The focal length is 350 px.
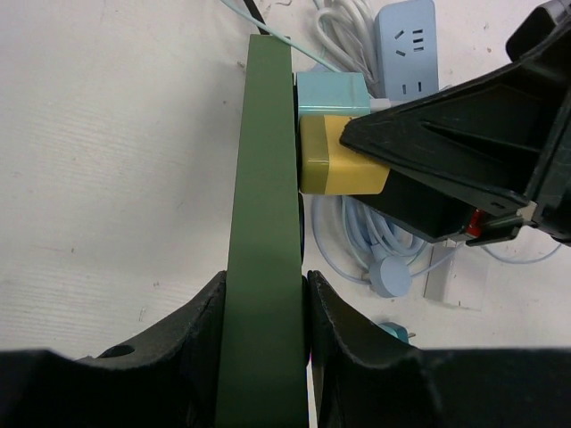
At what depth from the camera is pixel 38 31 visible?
0.236m

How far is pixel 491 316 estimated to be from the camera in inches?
15.41

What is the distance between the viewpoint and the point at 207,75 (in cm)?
27.8

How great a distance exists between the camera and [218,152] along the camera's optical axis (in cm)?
28.0

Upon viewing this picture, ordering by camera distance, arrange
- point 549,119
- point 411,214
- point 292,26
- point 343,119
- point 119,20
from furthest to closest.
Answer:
point 292,26 > point 119,20 > point 411,214 > point 343,119 > point 549,119

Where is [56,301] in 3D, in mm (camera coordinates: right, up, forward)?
(-161, -58, 236)

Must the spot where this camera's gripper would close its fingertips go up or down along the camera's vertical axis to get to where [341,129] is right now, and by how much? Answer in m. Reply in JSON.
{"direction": "up", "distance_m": 0.070}

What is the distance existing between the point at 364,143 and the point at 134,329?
0.212 metres

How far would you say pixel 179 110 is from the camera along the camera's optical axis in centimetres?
27.0

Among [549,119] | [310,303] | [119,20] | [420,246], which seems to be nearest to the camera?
[310,303]

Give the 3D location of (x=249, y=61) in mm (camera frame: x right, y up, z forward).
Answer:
(-26, 97, 214)

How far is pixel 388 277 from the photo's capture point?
0.979ft

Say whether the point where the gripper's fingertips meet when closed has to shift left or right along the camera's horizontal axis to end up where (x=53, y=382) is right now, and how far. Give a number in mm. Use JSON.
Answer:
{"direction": "left", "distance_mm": 18}

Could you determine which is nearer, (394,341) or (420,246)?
(394,341)

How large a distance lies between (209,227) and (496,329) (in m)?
0.345

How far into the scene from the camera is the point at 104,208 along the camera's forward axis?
0.249 metres

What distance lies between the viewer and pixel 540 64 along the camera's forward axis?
0.144 m

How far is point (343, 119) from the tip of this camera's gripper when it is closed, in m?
0.093

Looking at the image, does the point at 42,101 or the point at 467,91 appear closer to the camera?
the point at 467,91

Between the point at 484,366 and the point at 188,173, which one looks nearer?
the point at 484,366

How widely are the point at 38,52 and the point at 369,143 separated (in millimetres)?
237

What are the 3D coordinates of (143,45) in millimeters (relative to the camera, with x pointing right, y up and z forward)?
(-112, 129, 261)

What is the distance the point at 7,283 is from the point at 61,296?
0.105ft

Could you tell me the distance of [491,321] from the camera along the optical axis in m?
0.391

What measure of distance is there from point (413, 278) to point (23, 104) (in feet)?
1.153

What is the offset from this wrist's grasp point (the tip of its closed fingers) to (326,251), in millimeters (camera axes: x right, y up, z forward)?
(40, -6, 167)

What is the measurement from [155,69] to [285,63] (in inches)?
4.45
